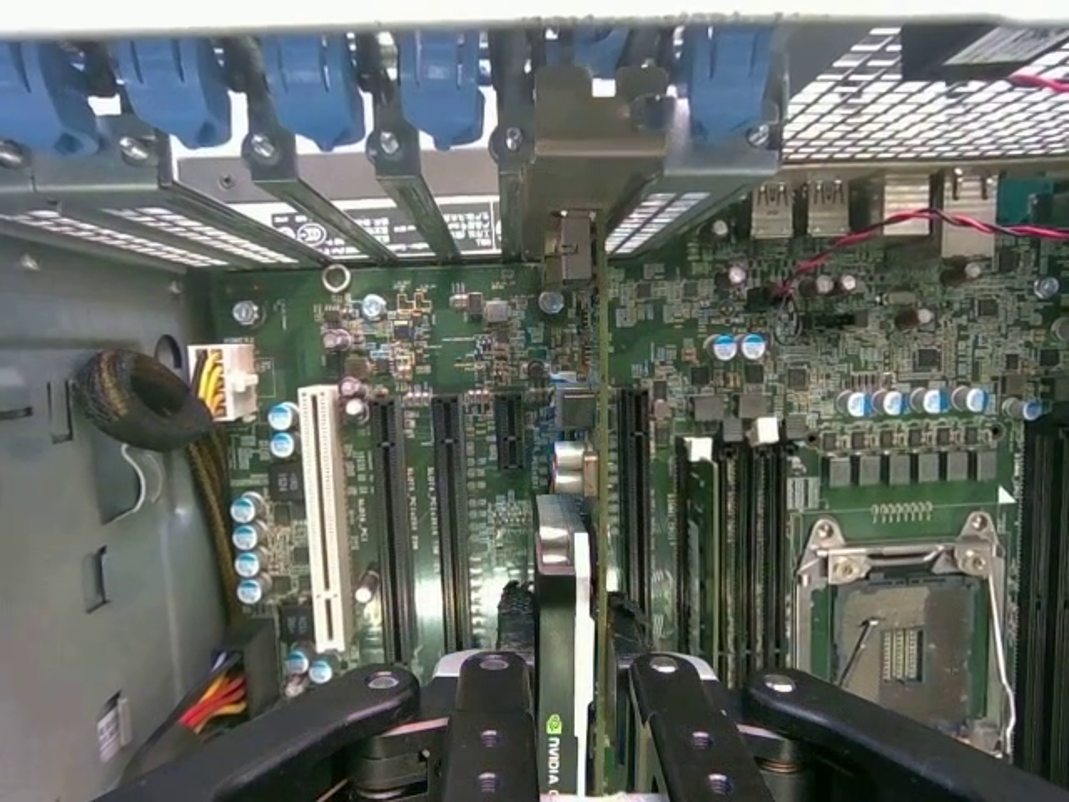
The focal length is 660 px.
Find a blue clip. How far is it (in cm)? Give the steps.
Pixel: (319, 86)
Edge pixels: (273, 99), (352, 79)
Size in the image = √((352 − 273)² + (99 − 79)²) = 81 px
Physical size ≈ 1.2 cm
Distance from the camera = focal length × physical size / size in the image = 660 × 1.2 / 81 = 9.8 cm
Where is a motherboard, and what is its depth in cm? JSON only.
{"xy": [420, 335], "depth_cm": 21.7}
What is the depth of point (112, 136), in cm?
10.3
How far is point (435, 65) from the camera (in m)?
0.09
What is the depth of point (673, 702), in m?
0.09
